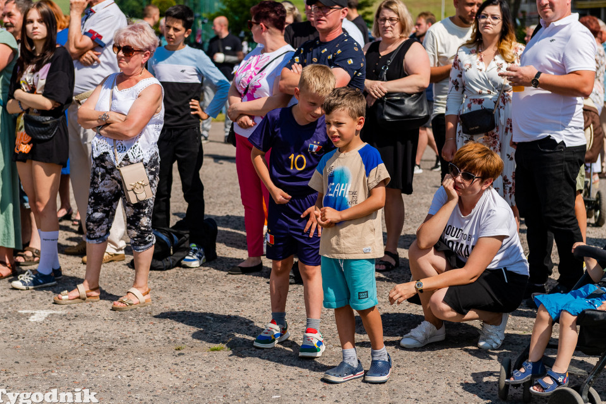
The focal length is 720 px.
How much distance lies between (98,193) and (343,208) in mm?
2073

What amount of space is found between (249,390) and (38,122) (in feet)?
9.85

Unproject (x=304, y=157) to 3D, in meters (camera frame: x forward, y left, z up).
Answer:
(4.37, -0.01, 0.27)

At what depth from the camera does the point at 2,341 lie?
14.8ft

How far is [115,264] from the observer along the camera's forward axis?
6.31 meters

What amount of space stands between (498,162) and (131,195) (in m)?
2.45

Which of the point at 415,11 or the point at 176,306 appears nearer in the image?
the point at 176,306

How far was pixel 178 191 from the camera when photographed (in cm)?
947

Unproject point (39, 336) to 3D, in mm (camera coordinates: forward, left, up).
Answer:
(4585, 1669, -852)

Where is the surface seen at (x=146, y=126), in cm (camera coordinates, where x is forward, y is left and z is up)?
(513, 111, 54)

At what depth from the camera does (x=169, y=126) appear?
20.8ft

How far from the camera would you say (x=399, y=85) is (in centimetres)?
573

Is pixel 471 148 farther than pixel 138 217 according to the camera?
No

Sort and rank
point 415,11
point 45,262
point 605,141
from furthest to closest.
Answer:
point 415,11, point 605,141, point 45,262

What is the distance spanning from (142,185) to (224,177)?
548 cm

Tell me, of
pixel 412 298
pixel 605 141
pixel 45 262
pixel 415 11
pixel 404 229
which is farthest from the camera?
pixel 415 11

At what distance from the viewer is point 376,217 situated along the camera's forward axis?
3.93 m

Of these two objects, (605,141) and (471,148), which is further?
(605,141)

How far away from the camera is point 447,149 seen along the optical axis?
18.9ft

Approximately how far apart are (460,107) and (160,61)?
263 cm

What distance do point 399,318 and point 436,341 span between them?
1.61 feet

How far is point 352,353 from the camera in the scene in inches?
157

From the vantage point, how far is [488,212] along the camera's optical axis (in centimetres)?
424
